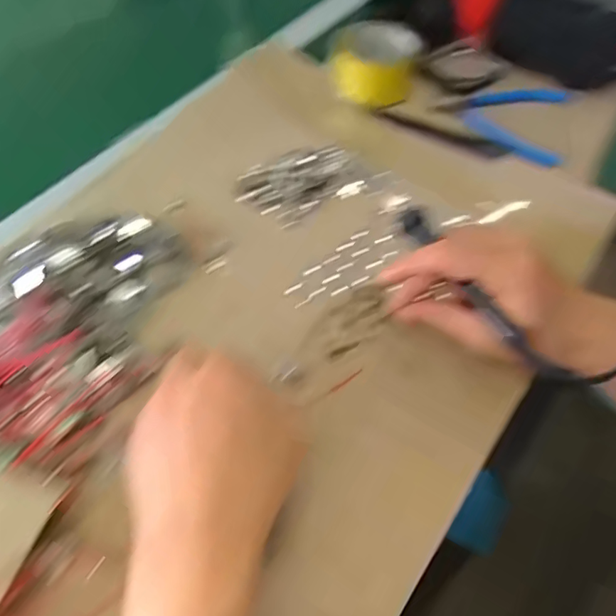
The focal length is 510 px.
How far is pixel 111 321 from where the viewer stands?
0.376m

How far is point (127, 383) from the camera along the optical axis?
35.8 centimetres

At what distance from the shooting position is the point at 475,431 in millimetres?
343

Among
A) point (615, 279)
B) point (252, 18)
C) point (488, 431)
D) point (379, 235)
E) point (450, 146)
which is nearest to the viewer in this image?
point (488, 431)

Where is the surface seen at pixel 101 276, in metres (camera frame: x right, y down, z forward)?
(-0.162, -0.025, 0.400)

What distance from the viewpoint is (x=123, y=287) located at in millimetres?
401

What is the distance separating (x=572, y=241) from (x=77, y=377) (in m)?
0.443

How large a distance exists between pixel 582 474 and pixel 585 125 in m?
0.349

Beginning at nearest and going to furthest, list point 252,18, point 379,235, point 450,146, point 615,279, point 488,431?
point 488,431 → point 379,235 → point 450,146 → point 615,279 → point 252,18

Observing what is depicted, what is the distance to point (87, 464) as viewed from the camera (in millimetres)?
318

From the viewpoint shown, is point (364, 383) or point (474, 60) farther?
point (474, 60)

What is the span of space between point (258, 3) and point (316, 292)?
37.12 inches

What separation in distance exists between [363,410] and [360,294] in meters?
0.096

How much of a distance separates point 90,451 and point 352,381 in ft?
0.587

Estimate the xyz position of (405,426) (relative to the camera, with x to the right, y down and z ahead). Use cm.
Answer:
(6.7, 8.2, 35.5)

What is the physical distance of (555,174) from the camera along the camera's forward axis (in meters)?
0.474

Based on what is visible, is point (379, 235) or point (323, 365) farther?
point (379, 235)

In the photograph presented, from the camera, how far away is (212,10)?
112.5cm

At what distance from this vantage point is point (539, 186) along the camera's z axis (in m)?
0.475

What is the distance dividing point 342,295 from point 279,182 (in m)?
0.137

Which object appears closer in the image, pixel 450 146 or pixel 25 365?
pixel 25 365

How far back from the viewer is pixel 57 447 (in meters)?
0.324

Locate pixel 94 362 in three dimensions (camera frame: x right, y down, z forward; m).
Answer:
(-0.150, 0.038, 0.359)
